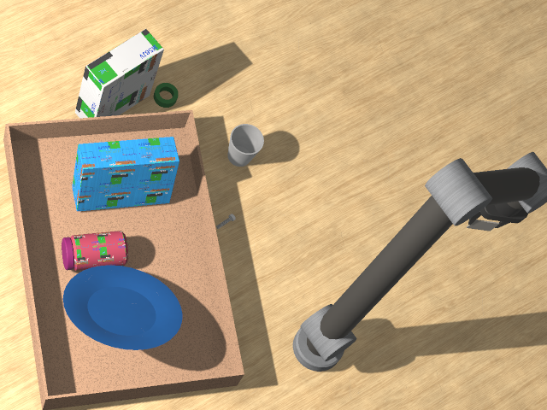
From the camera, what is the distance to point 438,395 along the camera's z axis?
321.7cm

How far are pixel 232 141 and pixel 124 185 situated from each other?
0.964 feet

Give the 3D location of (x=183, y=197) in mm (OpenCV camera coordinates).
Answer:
(-194, -16, 3271)

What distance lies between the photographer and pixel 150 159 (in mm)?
3110

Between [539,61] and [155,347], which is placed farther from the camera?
[539,61]

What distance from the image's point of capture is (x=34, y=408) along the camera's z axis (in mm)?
3012

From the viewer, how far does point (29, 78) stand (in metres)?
3.31

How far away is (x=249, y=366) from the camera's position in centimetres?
315.0

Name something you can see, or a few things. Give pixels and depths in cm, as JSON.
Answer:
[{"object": "cup", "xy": [244, 144], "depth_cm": 334.5}, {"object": "jar", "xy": [94, 250], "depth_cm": 309.8}]

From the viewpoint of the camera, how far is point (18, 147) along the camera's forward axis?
323.3 centimetres

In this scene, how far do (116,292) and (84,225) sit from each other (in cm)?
18.9

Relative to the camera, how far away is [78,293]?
119.74 inches

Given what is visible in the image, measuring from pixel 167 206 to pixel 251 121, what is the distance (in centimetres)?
29.2

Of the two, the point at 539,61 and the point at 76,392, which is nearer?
the point at 76,392

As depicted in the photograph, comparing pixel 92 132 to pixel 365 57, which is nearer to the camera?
pixel 92 132

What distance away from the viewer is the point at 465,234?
3.39 m

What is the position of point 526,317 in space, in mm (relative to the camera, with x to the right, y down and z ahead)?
(554, 246, 3341)

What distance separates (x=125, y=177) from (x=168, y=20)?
49.1 centimetres
